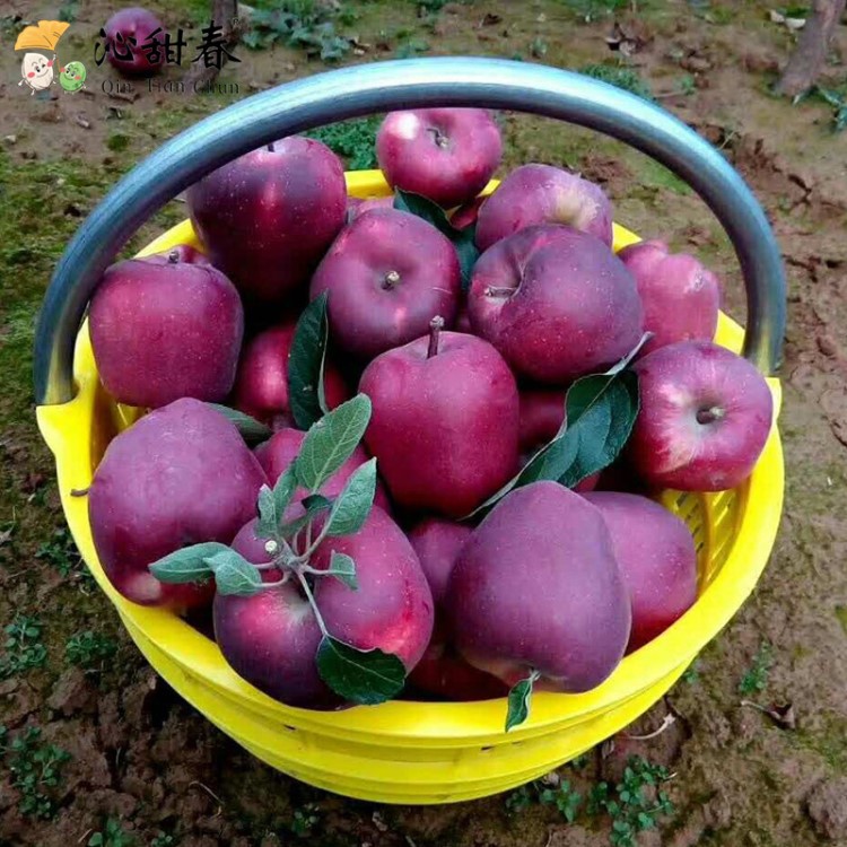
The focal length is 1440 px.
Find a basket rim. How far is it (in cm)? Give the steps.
Location: (426, 713)
Edges: (70, 526), (731, 617)
Apparent size = √((731 − 70)² + (617 − 526)²) = 667 px
True size ≈ 31.8 cm
Distance = focal length × true size / apparent size = 1440 × 31.8 / 667 = 68.7 cm
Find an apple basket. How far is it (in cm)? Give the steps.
Location: (413, 730)
Edges: (346, 69), (481, 792)
Apparent size = √((481 − 346)² + (792 − 69)²) = 735 px
True size ≈ 35.7 cm
Distance = focal length × true size / apparent size = 1440 × 35.7 / 735 = 69.9 cm
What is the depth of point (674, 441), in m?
0.762
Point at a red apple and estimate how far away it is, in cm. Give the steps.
Location: (346, 612)
Edges: (230, 664), (420, 569)
Apparent size = √((420 − 230)² + (664 − 569)²) = 212 px
True size ≈ 9.2 cm
Distance = focal length × true size / apparent size = 1440 × 9.2 / 212 = 62.5 cm
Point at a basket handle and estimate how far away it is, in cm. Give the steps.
Location: (385, 97)
Edges: (80, 227), (718, 154)
Apparent size = √((718 − 80)² + (227 − 154)²) = 642 px
True size ≈ 30.0 cm
Distance = focal length × true size / apparent size = 1440 × 30.0 / 642 = 67.3 cm
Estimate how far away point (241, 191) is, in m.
0.777
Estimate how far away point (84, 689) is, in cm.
92.1
